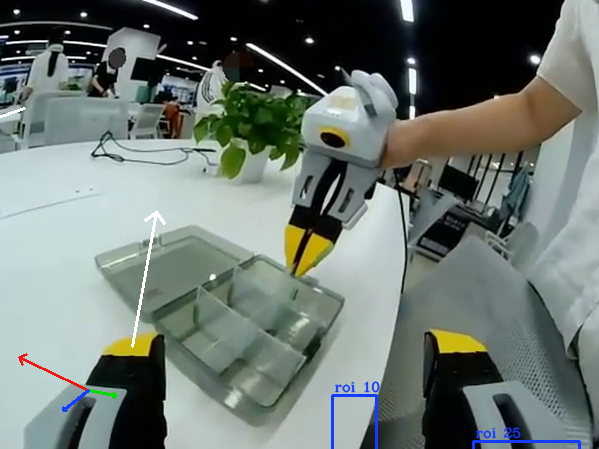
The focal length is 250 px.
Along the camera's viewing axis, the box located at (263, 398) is 17cm out.
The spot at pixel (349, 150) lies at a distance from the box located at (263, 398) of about 23cm.
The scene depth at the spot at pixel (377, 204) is 102cm.
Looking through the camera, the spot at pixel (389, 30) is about 270cm away.
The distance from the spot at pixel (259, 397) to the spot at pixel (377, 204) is 96cm.
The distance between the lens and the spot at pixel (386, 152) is 25cm.
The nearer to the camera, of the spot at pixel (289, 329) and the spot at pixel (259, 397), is the spot at pixel (259, 397).
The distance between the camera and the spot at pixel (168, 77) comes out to 404cm.
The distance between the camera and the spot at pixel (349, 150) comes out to 21cm.
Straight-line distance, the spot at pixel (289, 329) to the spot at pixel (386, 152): 22cm.
